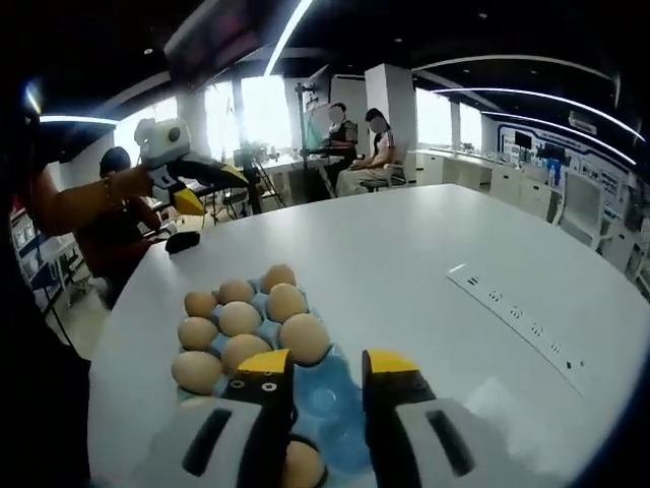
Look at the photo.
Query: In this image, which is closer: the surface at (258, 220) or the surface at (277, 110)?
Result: the surface at (258, 220)
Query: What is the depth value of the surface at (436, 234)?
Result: 16 inches
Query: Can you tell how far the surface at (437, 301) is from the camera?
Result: 9 inches
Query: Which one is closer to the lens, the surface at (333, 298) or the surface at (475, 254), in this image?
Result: the surface at (333, 298)
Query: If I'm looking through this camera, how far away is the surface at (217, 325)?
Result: 7 inches
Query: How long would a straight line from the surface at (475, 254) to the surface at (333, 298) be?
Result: 11 inches
